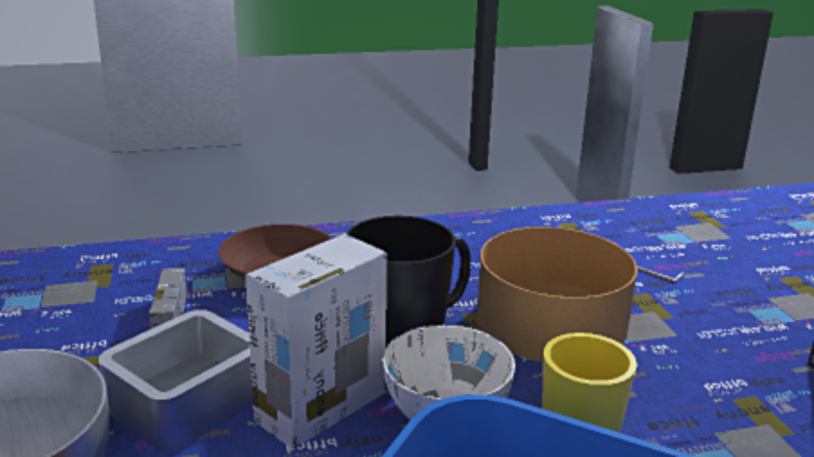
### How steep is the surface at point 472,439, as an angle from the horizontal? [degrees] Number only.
90

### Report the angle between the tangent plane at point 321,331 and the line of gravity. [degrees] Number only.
0

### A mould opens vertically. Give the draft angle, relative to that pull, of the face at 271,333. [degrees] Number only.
0

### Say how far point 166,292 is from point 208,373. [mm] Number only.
156

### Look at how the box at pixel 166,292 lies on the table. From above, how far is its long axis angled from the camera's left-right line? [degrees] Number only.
83

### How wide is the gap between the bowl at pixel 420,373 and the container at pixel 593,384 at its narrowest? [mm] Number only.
20

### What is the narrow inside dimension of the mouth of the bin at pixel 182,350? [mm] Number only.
68

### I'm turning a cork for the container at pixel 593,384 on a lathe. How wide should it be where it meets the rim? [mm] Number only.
55

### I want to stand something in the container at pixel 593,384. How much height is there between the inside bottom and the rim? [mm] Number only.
64

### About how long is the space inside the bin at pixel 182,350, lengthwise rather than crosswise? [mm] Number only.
82

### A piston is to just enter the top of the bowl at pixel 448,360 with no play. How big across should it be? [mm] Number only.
93

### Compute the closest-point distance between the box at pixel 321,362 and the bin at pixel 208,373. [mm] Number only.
16

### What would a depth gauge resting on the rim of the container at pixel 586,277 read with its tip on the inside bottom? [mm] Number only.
58

